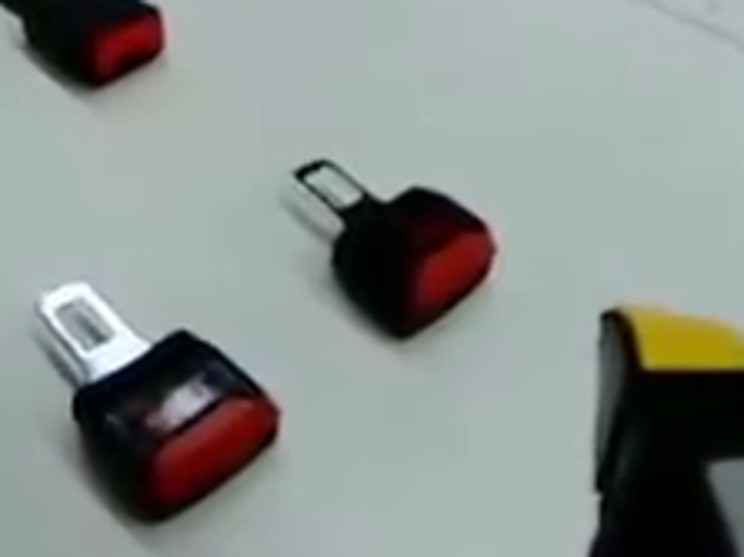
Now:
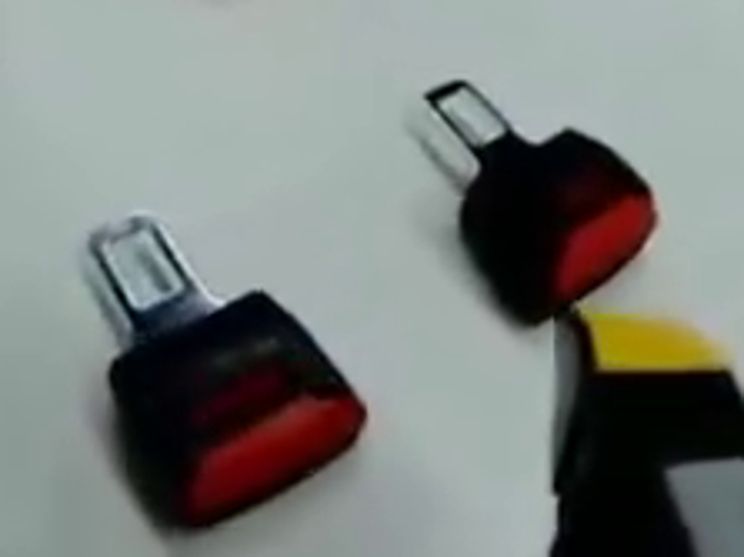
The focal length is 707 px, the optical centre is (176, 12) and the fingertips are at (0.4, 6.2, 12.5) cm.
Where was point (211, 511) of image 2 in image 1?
[169, 504]
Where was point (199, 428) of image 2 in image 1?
[152, 437]
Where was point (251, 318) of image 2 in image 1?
[179, 350]
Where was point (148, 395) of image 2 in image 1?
[109, 413]
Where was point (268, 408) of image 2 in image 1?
[205, 416]
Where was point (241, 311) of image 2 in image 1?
[170, 346]
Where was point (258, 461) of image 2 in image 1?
[203, 459]
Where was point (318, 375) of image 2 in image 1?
[240, 388]
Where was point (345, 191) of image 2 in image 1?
[230, 252]
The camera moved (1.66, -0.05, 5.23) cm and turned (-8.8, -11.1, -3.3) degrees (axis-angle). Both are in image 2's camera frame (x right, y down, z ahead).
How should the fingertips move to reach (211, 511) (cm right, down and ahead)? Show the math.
Match in image 1: (169, 504)
Lens distortion: large, but it has little effect on this depth
With the camera's turn undone = (169, 504) rotated by (8.8, 11.1, 3.3) degrees = (279, 365)
Shift in y = 365 - 511 = -146 px
Pixels from centre = 365 - 12 = 353 px
Depth = (focal length * move down - pixels from centre * move ahead) / shift = (707 * (-0.05) - 353 * 5.23) / (-146) = (-35.35 - 1846.19) / (-146) = -1881.54 / (-146) = 12.9 cm
Right of the camera: about 0.8 cm
Down from the camera: about 11.2 cm
From the fingertips = (right, down, depth) - fingertips = (0.8, 11.2, 12.9) - (0.4, 6.2, 12.5) = (0.4, 5.0, 0.4) cm
If I closed now, would that point be between the fingertips? no
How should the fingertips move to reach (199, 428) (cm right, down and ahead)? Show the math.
Match in image 1: (152, 437)
Lens distortion: too large to triangulate
Depth: about 13.4 cm
Right of the camera: about 0.5 cm
Down from the camera: about 9.0 cm
From the fingertips = (right, down, depth) - fingertips = (0.5, 9.0, 13.4) - (0.4, 6.2, 12.5) = (0.1, 2.8, 0.9) cm
If I closed now, would that point be between the fingertips? no
